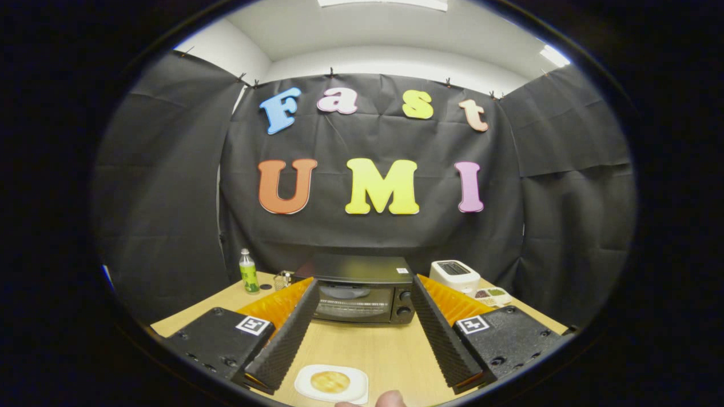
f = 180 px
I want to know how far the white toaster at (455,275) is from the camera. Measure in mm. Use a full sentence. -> The camera is separated from the white toaster at (455,275) by 464 mm.
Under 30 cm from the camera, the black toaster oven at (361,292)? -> no
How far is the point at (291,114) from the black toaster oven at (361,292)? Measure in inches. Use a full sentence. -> The real-world distance between the point at (291,114) and the black toaster oven at (361,292) is approximately 40.7 in.
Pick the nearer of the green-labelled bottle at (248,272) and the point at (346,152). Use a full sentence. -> Comparing the green-labelled bottle at (248,272) and the point at (346,152), the smaller distance from the camera belongs to the green-labelled bottle at (248,272).
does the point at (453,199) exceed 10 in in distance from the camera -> yes
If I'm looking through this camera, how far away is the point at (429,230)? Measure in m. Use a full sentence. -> From the lens, the point at (429,230) is about 0.800 m away.
